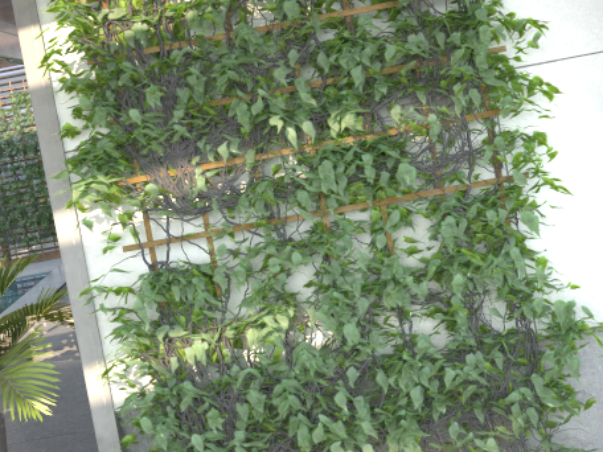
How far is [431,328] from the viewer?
165 inches

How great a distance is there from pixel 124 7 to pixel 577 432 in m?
2.19

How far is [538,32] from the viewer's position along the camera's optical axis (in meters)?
3.88

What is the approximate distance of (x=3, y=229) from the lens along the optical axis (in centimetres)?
412

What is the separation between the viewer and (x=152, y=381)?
161 inches

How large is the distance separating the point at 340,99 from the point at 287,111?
0.61 ft

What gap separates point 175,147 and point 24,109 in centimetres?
59

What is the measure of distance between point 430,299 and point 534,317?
15.2 inches

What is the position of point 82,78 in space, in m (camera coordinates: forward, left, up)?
(3.84, 0.73, 0.49)

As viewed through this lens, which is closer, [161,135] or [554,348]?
[161,135]

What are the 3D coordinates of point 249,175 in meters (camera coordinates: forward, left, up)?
(3.91, 0.18, 0.17)

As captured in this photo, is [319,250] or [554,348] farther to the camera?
[554,348]

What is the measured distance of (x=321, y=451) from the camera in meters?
4.07

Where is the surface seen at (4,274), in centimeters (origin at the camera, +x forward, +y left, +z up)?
(413, 106, -17)

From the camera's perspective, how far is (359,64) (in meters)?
3.89

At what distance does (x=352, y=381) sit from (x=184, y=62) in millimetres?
1214

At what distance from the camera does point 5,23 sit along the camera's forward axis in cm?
404

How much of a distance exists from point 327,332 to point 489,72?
106 cm

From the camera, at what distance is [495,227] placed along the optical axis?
395cm

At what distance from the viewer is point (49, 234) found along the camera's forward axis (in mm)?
4123
